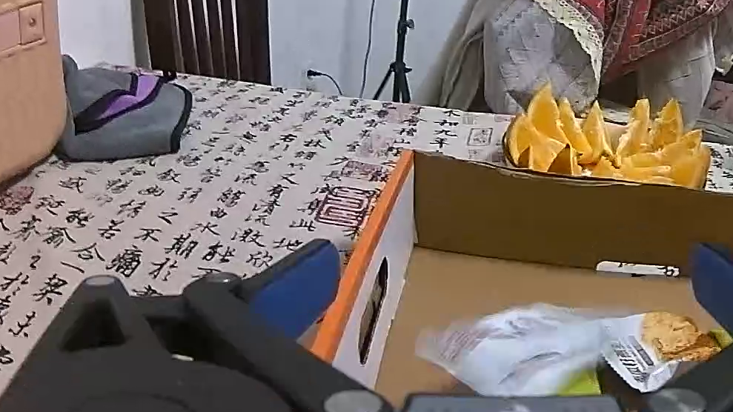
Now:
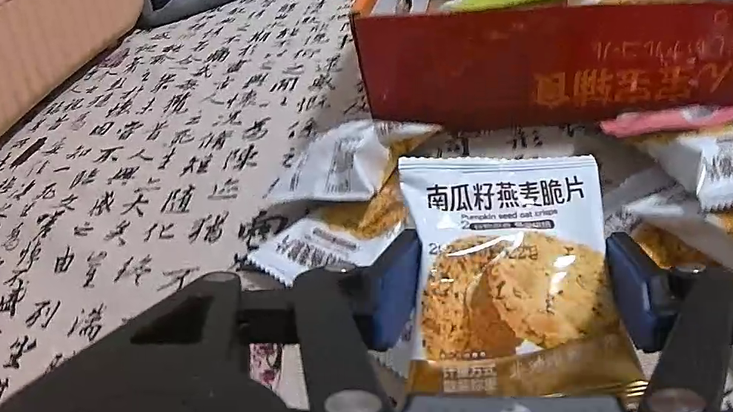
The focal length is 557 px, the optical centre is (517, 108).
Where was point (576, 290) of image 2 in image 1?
out of view
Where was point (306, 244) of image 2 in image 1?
out of view
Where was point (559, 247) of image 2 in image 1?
out of view
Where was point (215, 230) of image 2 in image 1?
out of view
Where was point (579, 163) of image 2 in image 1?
out of view
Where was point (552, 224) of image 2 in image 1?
out of view
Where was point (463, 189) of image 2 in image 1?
out of view
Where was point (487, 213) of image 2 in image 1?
out of view
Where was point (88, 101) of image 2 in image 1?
out of view
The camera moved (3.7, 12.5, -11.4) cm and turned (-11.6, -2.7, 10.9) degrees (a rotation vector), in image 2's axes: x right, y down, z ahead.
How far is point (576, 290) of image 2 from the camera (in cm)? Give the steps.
Match in image 1: out of view, so can't triangulate
Depth by eye ≈ 13.6 cm
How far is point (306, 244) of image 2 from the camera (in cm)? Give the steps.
Match in image 1: out of view, so can't triangulate
Depth by eye ≈ 21.0 cm
